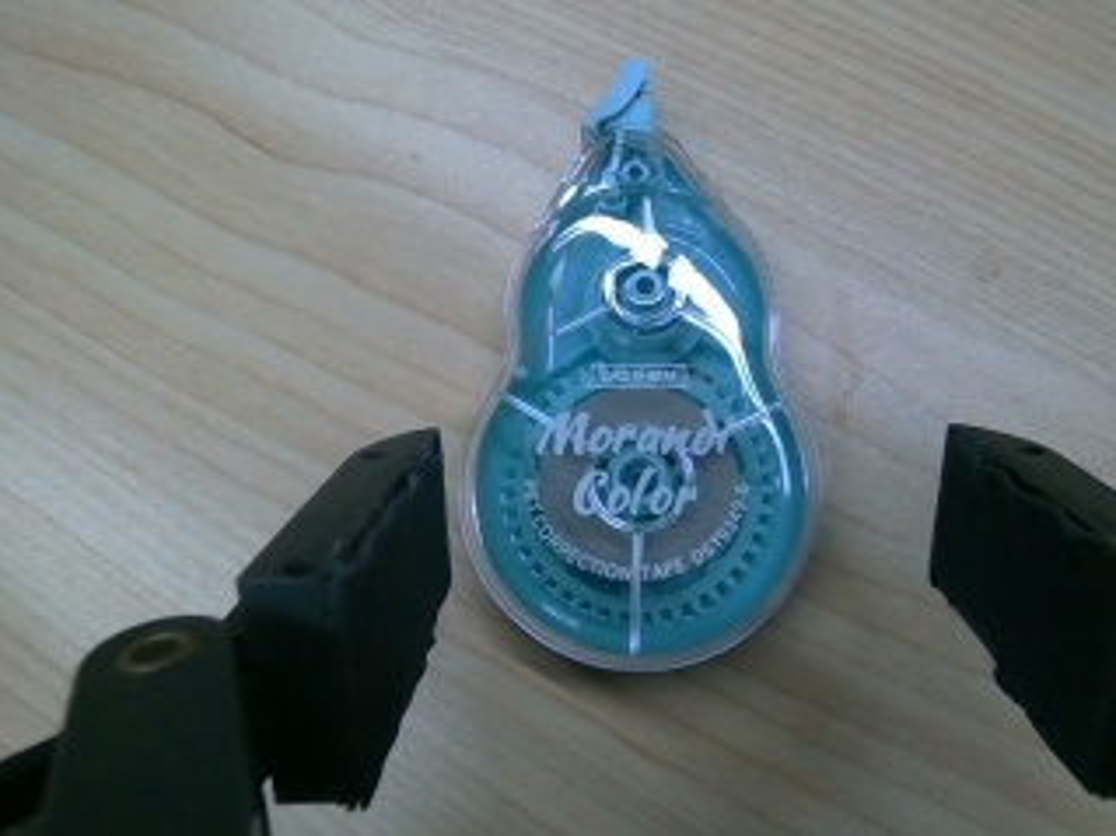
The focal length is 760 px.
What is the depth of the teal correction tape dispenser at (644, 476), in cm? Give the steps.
Physical span: about 7.2 cm
Endpoints: (598, 662), (714, 200)
Apparent span = sqrt((714 - 598)^2 + (662 - 200)^2) = 476 px
Depth = focal length * physical span / apparent span = 760 * 7.2 / 476 = 11.5 cm
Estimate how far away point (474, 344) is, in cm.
12.6
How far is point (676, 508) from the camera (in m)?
0.107
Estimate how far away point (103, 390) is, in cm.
12.4
